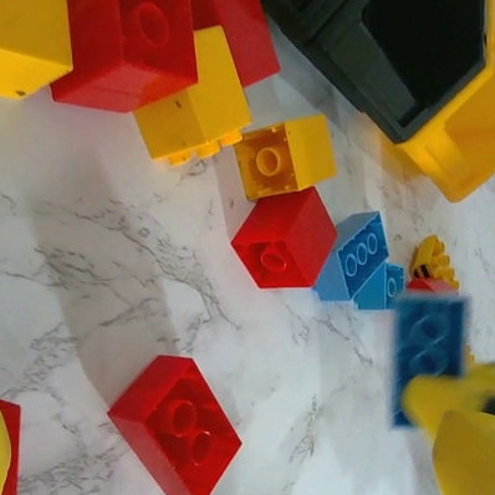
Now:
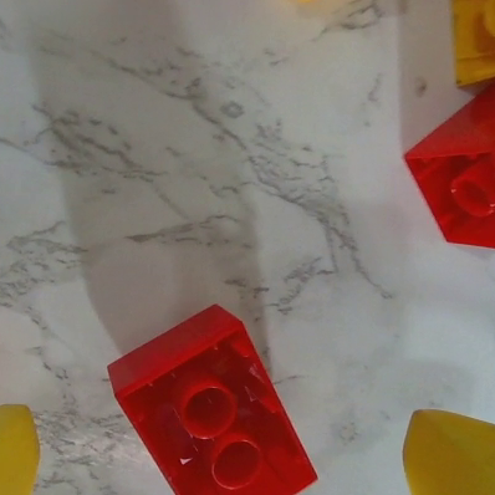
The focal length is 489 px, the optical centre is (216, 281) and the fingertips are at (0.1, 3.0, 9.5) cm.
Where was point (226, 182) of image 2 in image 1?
[147, 277]
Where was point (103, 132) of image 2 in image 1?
[77, 259]
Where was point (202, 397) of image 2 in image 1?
[179, 410]
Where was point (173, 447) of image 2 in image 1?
[170, 446]
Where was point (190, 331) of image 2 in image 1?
[158, 373]
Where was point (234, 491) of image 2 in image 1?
[202, 466]
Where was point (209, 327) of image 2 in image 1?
[172, 366]
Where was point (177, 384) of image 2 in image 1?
[167, 405]
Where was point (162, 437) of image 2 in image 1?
[164, 441]
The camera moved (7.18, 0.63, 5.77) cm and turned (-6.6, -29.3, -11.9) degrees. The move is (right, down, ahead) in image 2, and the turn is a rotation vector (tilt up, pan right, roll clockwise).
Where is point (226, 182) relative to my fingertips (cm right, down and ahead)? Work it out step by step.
In image 1: (147, 277)
Lens distortion: small
Corrected for the turn = (147, 277) rotated by (6.6, 29.3, 11.9) degrees = (414, 230)
Parallax in x = 414 - 226 = 188 px
Pixels from centre = 414 - 216 = 198 px
Depth = (focal length × move right - pixels from centre × move ahead) / parallax = (489 × 7.18 - 198 × 5.77) / 188 = (3511.02 - 1142.46) / 188 = 2368.56 / 188 = 12.6 cm
Right of the camera = (x - centre x) × depth / focal length = (226 - 216) × 12.6 / 489 = 0.3 cm
Down from the camera = (y - centre y) × depth / focal length = (182 - 281) × 12.6 / 489 = -2.6 cm
From the fingertips = (right, down, depth) - fingertips = (0.3, -2.6, 12.6) - (0.1, 3.0, 9.5) = (0.2, -5.6, 3.1) cm
Between the fingers? no
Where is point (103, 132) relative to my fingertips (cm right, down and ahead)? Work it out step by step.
In image 1: (77, 259)
Lens distortion: small
Corrected for the turn = (77, 259) rotated by (6.6, 29.3, 11.9) degrees = (345, 200)
Parallax in x = 345 - 103 = 242 px
Pixels from centre = 345 - 216 = 129 px
Depth = (focal length × move right - pixels from centre × move ahead) / parallax = (489 × 7.18 - 129 × 5.77) / 242 = (3511.02 - 744.33) / 242 = 2766.69 / 242 = 11.4 cm
Right of the camera = (x - centre x) × depth / focal length = (103 - 216) × 11.4 / 489 = -2.6 cm
Down from the camera = (y - centre y) × depth / focal length = (132 - 281) × 11.4 / 489 = -3.5 cm
From the fingertips = (right, down, depth) - fingertips = (-2.6, -3.5, 11.4) - (0.1, 3.0, 9.5) = (-2.7, -6.5, 1.9) cm
Between the fingers? no
